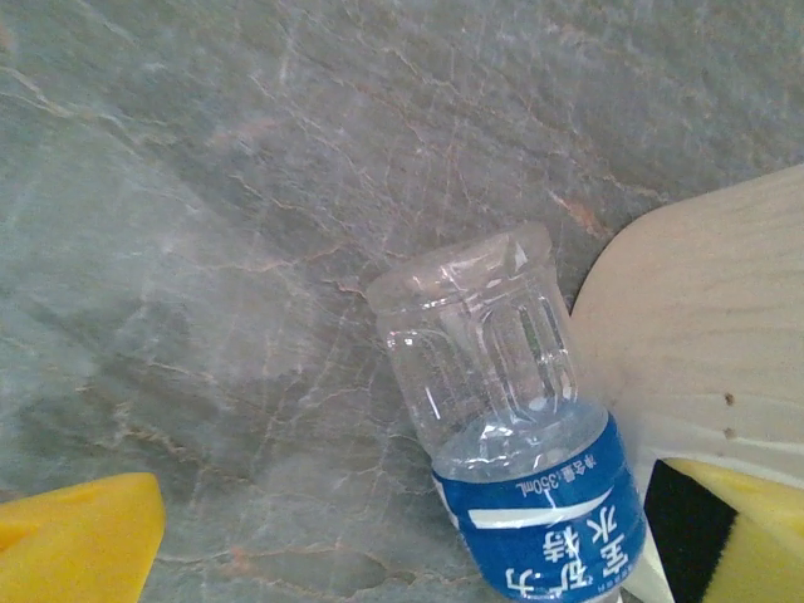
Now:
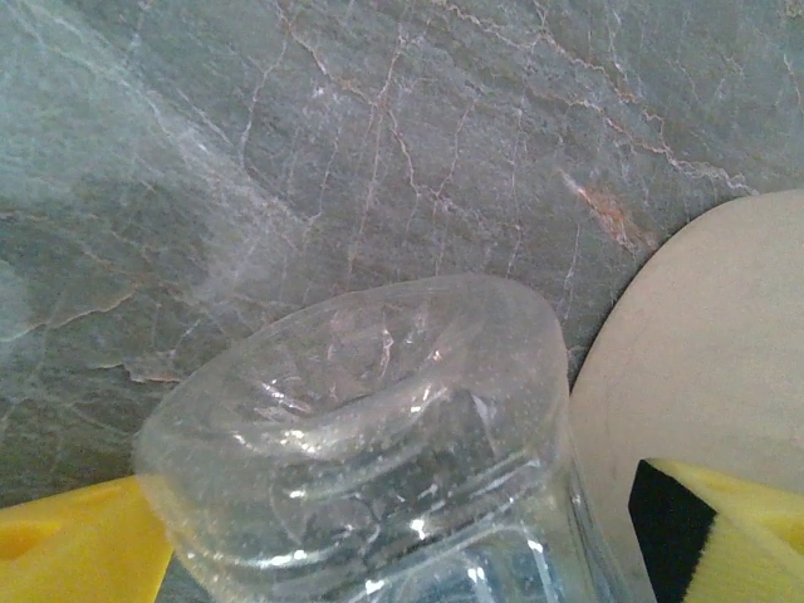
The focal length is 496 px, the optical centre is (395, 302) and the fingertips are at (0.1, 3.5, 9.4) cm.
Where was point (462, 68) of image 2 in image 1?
[488, 136]
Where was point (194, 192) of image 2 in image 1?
[365, 198]
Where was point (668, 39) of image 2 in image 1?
[605, 115]
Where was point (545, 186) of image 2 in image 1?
[539, 198]
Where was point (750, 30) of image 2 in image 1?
[657, 107]
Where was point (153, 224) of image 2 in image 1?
[349, 213]
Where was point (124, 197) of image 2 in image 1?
[337, 200]
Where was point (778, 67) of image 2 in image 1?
[681, 127]
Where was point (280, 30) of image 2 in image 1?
[401, 122]
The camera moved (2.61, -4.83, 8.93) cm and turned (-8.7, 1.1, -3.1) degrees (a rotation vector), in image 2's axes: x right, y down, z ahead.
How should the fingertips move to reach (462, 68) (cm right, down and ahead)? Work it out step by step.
In image 1: (488, 136)
Lens distortion: small
With the camera's turn undone = (488, 136) rotated by (8.7, -1.1, 3.1) degrees = (495, 53)
Parallax in x = 495 - 462 = 33 px
Pixels from centre = 495 - 395 = 100 px
Depth = (focal length · move right - pixels from centre · move ahead) / parallax = (496 · 2.61 - 100 · 8.93) / 33 = (1294.56 - 893) / 33 = 401.56 / 33 = 12.2 cm
Right of the camera = (x - centre x) · depth / focal length = (462 - 395) · 12.2 / 496 = 1.6 cm
Down from the camera = (y - centre y) · depth / focal length = (68 - 302) · 12.2 / 496 = -5.8 cm
From the fingertips = (right, down, depth) - fingertips = (1.6, -5.8, 12.2) - (0.1, 3.5, 9.4) = (1.5, -9.3, 2.8) cm
Would closing now pinch that exact spot? no
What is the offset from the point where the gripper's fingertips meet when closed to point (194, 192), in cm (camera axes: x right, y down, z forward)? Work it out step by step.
In image 1: (365, 198)
Lens distortion: small
With the camera's turn undone = (365, 198) rotated by (8.7, -1.1, 3.1) degrees = (362, 114)
Parallax in x = 362 - 194 = 168 px
Pixels from centre = 362 - 395 = -33 px
Depth = (focal length · move right - pixels from centre · move ahead) / parallax = (496 · 2.61 - (-33) · 8.93) / 168 = (1294.56 - (-294.69)) / 168 = 1589.25 / 168 = 9.5 cm
Right of the camera = (x - centre x) · depth / focal length = (194 - 395) · 9.5 / 496 = -3.8 cm
Down from the camera = (y - centre y) · depth / focal length = (192 - 302) · 9.5 / 496 = -2.1 cm
From the fingertips = (right, down, depth) - fingertips = (-3.8, -2.1, 9.5) - (0.1, 3.5, 9.4) = (-3.9, -5.6, 0.1) cm
Would closing now pinch that exact spot? no
